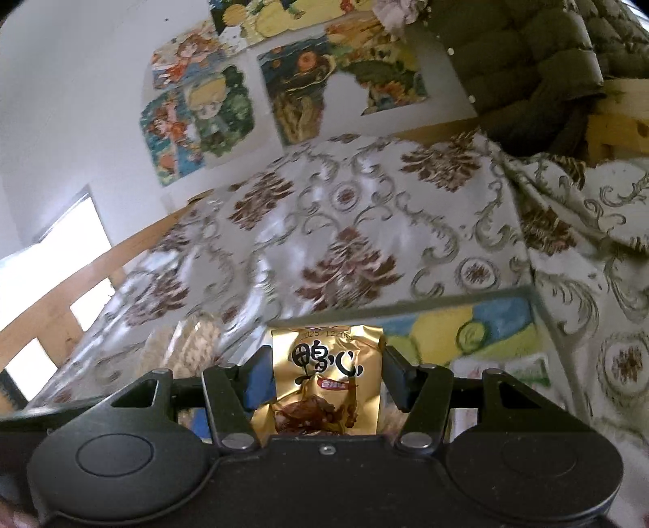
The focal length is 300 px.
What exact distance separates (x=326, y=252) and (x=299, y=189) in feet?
0.580

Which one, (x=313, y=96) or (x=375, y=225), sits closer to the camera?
(x=375, y=225)

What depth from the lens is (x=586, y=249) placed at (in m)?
0.297

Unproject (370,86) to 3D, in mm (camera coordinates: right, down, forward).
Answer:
(139, -634, 844)

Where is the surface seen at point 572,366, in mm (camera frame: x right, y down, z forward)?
(188, 66, 170)

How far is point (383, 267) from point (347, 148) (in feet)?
1.080

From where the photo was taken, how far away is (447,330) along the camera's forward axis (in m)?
0.305

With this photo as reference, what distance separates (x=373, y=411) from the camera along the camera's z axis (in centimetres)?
12.0

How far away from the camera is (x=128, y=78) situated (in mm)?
867

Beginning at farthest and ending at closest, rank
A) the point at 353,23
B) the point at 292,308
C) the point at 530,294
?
the point at 353,23
the point at 292,308
the point at 530,294

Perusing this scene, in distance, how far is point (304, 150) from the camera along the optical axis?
69.7 cm

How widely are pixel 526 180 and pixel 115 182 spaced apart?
4.976 ft

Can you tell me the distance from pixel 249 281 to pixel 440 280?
0.992 ft

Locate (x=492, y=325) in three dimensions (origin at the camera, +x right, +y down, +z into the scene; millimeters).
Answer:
(172, 47, 283)

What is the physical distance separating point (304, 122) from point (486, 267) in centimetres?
81.1

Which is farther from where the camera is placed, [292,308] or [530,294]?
[292,308]

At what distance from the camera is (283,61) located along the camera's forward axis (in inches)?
32.67

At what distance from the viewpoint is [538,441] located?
46mm

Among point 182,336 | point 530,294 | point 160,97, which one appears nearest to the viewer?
point 182,336

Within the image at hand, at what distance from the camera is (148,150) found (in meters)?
1.018

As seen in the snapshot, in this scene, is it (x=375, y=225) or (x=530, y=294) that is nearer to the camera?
(x=530, y=294)

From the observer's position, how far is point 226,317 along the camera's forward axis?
1.521 feet

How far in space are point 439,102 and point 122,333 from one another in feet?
3.512
